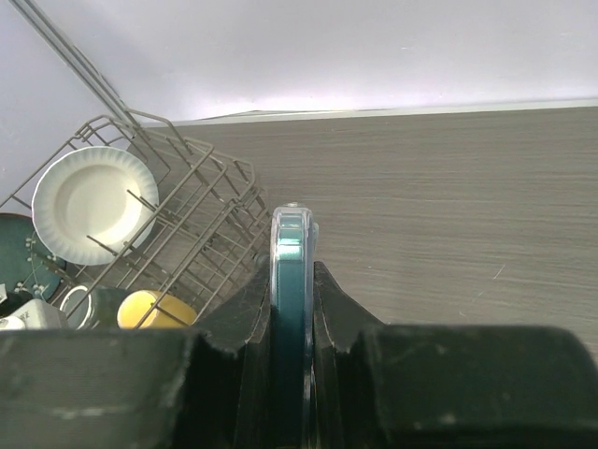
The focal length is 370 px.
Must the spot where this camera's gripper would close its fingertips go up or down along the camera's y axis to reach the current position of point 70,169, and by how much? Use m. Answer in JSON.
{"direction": "up", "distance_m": 0.104}

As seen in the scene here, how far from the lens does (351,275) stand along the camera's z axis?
0.560 metres

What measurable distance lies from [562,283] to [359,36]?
0.510 m

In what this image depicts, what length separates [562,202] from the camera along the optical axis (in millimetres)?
520

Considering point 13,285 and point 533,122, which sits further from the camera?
point 13,285

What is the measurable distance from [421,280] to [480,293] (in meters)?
0.078

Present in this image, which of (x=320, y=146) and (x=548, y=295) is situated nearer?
(x=548, y=295)

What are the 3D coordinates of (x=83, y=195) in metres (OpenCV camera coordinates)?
(-0.368, -0.048, 0.616)

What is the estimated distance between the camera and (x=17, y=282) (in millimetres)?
651

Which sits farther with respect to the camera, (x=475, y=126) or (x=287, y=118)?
(x=287, y=118)

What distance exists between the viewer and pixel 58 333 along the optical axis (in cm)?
3.4

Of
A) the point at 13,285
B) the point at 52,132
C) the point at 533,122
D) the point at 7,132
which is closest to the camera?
the point at 533,122

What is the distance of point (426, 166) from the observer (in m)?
0.625

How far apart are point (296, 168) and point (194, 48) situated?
352 millimetres

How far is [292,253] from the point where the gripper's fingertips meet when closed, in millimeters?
55

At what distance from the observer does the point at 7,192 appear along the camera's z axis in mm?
764

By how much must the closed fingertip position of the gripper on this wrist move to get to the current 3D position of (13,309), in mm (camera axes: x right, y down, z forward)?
(-178, 36, 79)

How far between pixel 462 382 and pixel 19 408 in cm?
3.7

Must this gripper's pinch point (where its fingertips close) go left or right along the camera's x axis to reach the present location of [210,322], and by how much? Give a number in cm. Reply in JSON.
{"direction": "left", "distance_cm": 1.8}

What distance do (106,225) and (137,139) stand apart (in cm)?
39.5

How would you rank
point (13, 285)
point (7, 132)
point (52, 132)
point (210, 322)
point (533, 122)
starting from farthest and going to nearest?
point (52, 132) → point (7, 132) → point (13, 285) → point (533, 122) → point (210, 322)

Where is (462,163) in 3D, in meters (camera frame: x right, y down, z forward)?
(0.271, -0.102, 0.607)

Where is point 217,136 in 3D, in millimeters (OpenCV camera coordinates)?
(-194, -206, 854)

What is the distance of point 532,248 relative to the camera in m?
0.499

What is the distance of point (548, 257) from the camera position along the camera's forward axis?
486 millimetres

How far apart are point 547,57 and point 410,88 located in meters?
0.224

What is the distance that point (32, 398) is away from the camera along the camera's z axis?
30 mm
